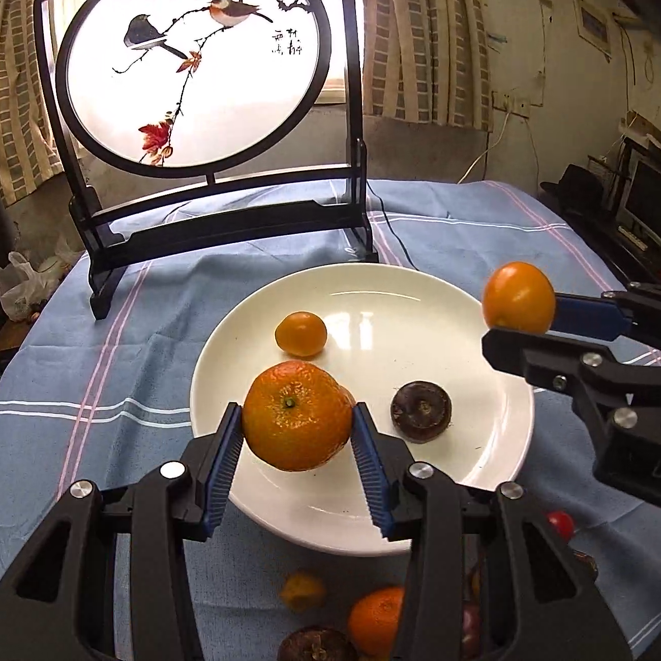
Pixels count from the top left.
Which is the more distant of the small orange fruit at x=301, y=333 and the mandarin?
The small orange fruit.
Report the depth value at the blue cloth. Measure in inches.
Around 10.9 inches.
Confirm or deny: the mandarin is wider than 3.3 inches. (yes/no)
No.
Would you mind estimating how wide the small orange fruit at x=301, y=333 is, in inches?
Around 1.6 inches.
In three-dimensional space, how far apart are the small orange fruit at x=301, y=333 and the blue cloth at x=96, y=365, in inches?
Around 8.5 inches.
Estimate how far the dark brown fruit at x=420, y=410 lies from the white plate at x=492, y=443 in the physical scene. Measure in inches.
Around 2.5 inches.
